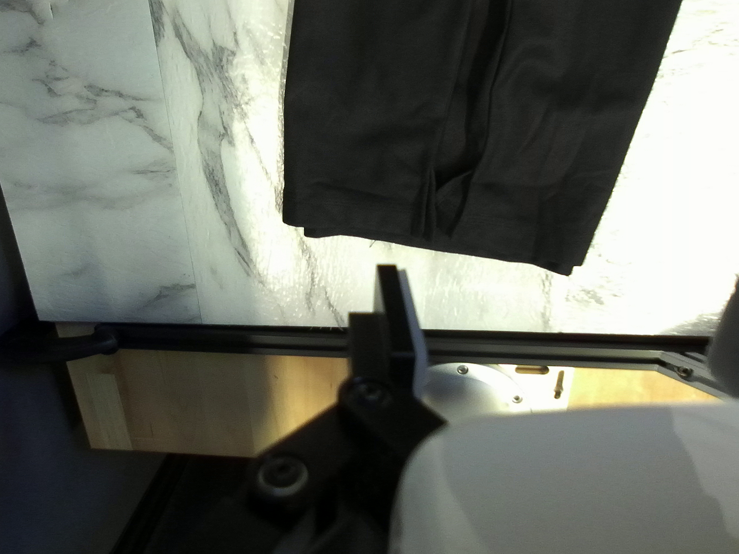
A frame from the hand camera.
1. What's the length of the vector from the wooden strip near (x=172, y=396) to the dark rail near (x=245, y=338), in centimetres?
roughly 12.0cm
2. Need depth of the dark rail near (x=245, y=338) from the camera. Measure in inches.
roughly 19.1in
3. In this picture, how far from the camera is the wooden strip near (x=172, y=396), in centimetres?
roughly 54.0cm
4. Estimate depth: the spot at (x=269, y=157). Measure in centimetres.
roughly 42.8cm
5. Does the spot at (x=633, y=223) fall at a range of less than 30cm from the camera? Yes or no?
no
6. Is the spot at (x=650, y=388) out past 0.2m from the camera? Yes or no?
yes
